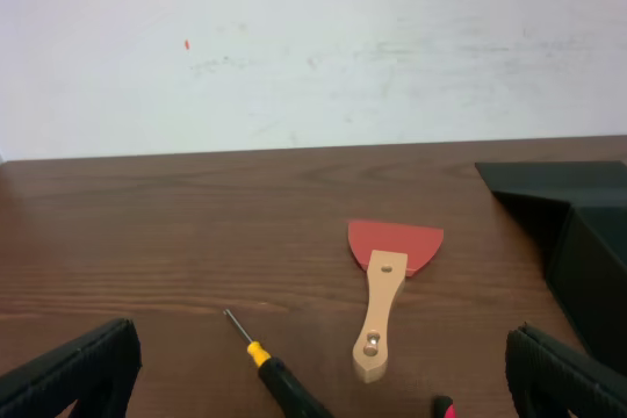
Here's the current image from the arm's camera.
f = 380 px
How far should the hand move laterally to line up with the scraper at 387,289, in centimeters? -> 5 cm right
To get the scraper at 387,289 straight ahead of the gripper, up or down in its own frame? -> down
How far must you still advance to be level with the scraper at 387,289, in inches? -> 7 in
